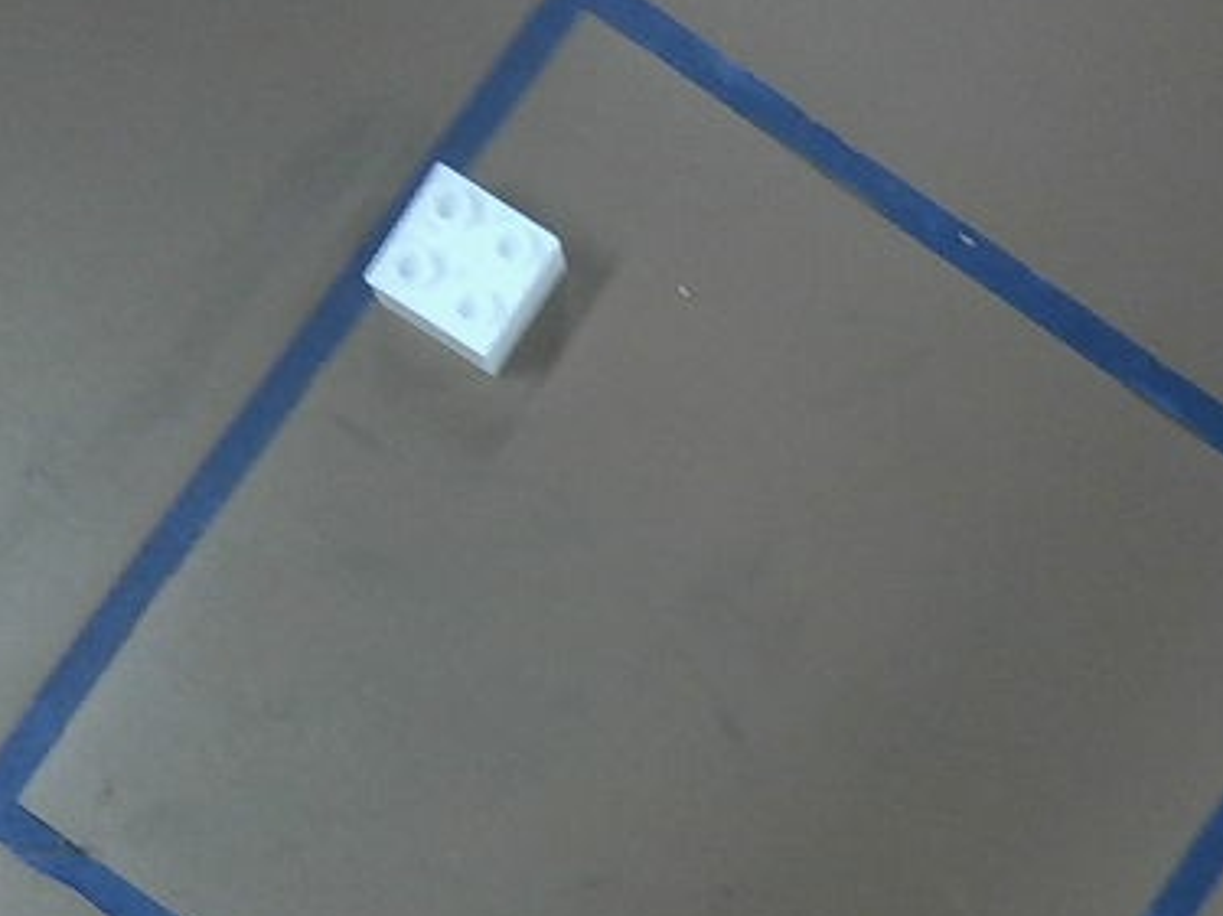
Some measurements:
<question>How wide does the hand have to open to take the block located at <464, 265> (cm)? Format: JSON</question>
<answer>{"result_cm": 3.6}</answer>
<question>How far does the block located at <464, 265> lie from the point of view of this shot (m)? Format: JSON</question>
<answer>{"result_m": 0.340}</answer>
